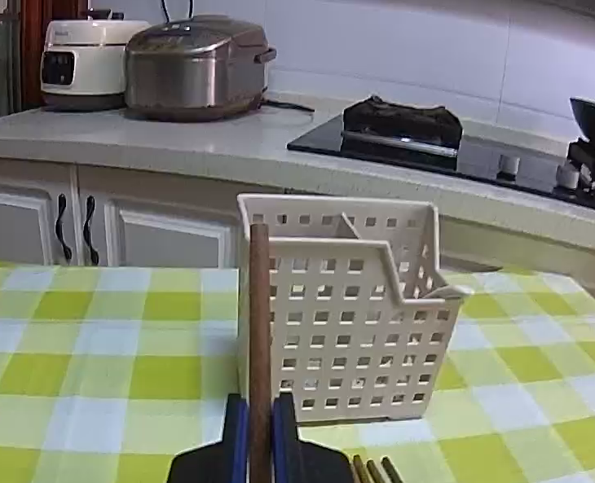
**Question:** Depth estimate for the point at (x=322, y=129), please.
**Answer:** It's roughly 0.927 meters from the lens.

**Question:** I'm trying to figure out if the point at (x=130, y=326) or the point at (x=467, y=63) is closer to the camera. Which?
**Answer:** Pretty sure it's the point at (x=130, y=326).

**Question:** distance camera the point at (x=368, y=253)
**Answer:** 0.296 meters or so.

**Question:** The point at (x=535, y=324) and the point at (x=114, y=76): which is further from the camera?
**Answer:** The point at (x=114, y=76) is further away.

**Question:** what is distance of the point at (x=355, y=185) to the camera
**Answer:** Close to 0.684 meters.

**Question:** Between the point at (x=114, y=76) and the point at (x=130, y=326), what's the distance?
**Answer:** 0.801 meters or so.

